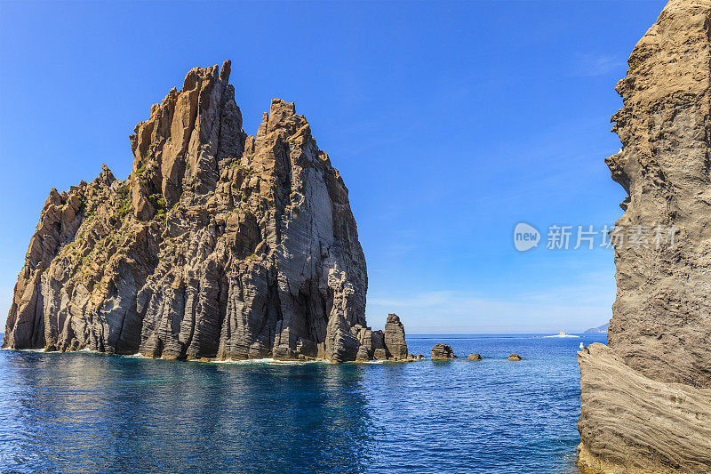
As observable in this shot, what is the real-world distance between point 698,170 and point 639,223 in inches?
137

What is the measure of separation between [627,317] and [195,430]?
29.9 m

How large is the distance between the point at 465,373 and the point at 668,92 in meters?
59.5

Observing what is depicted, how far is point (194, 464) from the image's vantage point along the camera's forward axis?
83.1ft

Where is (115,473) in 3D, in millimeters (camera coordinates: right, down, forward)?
(-13204, 13033, 23922)

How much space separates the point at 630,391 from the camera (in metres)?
19.6

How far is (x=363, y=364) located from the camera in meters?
78.9

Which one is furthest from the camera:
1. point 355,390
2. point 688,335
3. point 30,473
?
point 355,390

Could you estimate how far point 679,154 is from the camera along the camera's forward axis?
815 inches

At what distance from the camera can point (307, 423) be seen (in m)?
35.3

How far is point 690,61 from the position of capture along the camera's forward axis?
20.8 metres

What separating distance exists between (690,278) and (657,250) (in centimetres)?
188

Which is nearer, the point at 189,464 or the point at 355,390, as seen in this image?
the point at 189,464

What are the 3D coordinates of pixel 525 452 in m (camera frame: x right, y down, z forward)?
(10.74, 13.57, 27.38)

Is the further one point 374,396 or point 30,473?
point 374,396

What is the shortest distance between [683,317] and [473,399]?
100ft

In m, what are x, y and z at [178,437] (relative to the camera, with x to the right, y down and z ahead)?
(-12.72, 14.34, 31.12)

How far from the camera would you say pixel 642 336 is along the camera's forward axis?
68.5 feet

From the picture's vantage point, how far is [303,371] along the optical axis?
67.5 meters

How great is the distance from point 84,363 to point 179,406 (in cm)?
4966

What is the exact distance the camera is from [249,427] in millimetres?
33875

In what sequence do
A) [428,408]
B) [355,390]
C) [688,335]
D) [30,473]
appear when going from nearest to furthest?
[688,335], [30,473], [428,408], [355,390]
